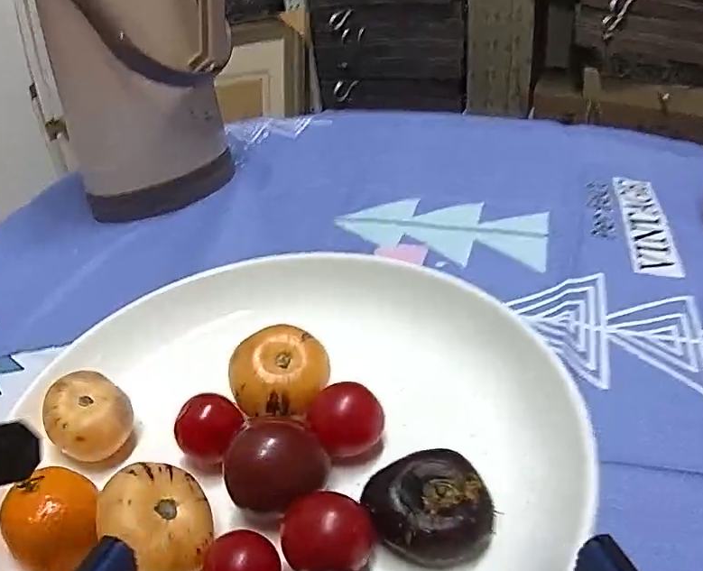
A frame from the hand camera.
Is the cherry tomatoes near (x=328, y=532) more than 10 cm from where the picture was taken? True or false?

True

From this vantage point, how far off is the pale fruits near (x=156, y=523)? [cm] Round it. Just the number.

17

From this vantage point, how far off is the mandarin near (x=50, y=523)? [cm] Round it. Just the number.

16

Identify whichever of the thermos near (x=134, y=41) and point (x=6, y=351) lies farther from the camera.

thermos near (x=134, y=41)

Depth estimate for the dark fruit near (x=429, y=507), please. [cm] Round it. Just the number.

17

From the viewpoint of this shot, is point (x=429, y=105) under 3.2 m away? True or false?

True

